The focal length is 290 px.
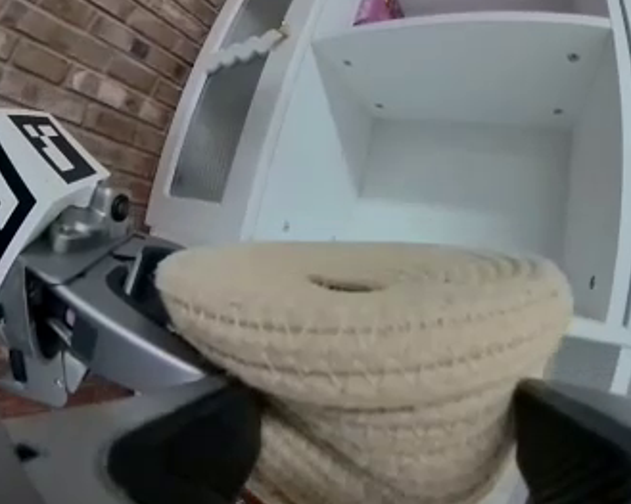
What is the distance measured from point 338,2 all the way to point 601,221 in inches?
19.52

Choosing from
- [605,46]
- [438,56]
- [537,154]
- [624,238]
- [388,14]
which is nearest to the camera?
[624,238]

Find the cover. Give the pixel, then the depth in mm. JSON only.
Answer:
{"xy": [365, 368], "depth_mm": 51}

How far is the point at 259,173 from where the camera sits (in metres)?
0.372

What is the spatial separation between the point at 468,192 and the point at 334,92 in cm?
28.5

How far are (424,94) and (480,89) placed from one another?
0.097 metres

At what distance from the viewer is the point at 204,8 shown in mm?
603

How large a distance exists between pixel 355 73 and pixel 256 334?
1.567ft

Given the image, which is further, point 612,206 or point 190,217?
point 190,217

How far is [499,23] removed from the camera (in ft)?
0.731

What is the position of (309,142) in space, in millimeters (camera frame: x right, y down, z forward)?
(-13, -164, 429)

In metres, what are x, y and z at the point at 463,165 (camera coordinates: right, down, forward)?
(0.256, -0.156, 0.454)

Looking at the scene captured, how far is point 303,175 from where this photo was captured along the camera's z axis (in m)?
0.436

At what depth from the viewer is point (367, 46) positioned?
1.141 ft

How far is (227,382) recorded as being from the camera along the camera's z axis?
7.2 cm

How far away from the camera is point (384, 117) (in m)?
0.545

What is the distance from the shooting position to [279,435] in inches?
3.01

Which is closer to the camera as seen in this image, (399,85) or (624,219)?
(624,219)
